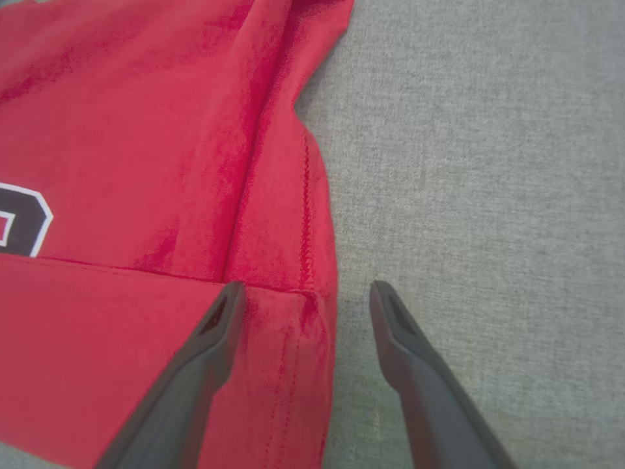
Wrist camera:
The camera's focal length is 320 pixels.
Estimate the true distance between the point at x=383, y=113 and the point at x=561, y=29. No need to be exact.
About 3 in apart.
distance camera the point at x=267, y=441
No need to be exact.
Estimated at 4 in.
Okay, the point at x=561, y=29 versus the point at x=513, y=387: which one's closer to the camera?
That would be the point at x=513, y=387.
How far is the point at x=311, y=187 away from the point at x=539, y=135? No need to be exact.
About 4 in apart.
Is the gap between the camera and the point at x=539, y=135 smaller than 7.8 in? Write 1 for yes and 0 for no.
1
